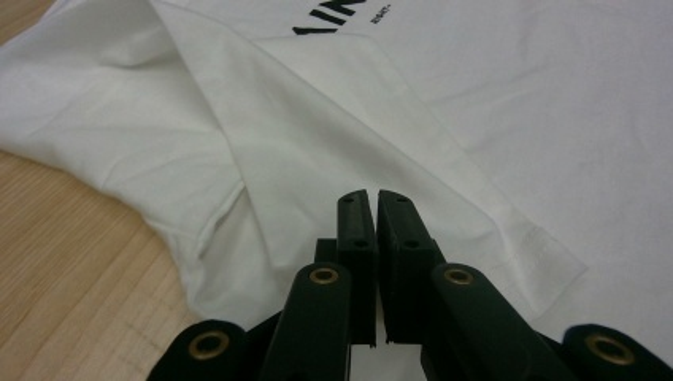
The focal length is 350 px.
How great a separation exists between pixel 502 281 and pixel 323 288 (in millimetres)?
75

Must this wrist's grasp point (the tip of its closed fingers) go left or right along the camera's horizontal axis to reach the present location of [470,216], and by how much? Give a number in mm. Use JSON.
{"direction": "right", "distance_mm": 42}

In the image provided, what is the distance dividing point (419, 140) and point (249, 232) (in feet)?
0.288

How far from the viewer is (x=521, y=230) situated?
12.5 centimetres

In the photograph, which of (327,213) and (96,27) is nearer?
(327,213)

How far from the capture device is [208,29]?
0.180 m

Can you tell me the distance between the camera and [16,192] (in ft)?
0.517

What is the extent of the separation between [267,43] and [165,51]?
5.5 centimetres

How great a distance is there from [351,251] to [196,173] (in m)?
0.105

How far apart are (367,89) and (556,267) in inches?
4.53

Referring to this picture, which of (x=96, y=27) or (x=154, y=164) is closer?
(x=154, y=164)

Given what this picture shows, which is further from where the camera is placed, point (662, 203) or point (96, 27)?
point (96, 27)

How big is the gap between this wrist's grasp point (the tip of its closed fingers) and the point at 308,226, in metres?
0.031

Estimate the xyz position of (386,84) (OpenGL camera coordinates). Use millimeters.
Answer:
(26, 55, -178)

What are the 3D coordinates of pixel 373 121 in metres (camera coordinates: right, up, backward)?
(0.018, 0.034, -0.167)

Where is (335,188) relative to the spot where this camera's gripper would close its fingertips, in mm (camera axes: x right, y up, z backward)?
(-10, 9, -37)

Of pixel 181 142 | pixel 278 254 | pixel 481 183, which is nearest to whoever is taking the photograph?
pixel 278 254

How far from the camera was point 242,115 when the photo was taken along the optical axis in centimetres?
16.9

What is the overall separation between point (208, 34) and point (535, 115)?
0.172 m

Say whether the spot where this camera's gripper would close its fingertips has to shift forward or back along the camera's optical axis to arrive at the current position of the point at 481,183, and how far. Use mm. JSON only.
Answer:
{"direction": "forward", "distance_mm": 31}

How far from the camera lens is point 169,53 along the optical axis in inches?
7.38

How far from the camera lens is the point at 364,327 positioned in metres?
0.078

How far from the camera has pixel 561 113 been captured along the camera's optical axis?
16.9 cm

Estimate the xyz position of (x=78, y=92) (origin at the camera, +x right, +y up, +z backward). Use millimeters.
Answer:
(-139, 53, -184)

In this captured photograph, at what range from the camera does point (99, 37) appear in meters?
0.188

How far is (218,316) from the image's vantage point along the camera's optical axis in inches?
4.18

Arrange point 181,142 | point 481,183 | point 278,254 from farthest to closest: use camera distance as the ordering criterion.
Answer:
point 181,142 → point 481,183 → point 278,254
